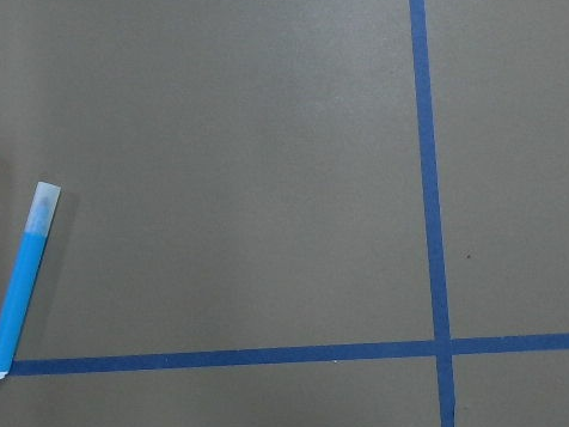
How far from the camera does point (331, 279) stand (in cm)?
36.6

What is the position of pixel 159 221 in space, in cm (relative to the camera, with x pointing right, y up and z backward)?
(-8.5, -0.6, -37.1)

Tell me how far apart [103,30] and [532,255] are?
1.078 feet

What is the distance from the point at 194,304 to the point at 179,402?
0.065 meters

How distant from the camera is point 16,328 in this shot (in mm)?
356

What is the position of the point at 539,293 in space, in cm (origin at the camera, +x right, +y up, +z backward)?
(16.4, -5.2, -36.3)

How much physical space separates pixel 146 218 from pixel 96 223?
3.5 cm

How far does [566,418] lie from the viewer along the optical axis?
0.355m

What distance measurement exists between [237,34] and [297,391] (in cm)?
24.5

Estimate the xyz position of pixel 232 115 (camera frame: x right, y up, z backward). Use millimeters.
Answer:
(-36, 67, -377)

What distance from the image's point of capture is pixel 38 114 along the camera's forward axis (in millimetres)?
380

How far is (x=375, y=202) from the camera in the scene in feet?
1.214

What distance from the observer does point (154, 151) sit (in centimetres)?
37.6

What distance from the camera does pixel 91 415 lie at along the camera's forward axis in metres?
0.359

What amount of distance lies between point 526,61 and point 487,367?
0.204 meters

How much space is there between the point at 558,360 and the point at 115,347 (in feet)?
0.944

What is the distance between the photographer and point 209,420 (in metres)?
0.358

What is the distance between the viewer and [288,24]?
38.3cm
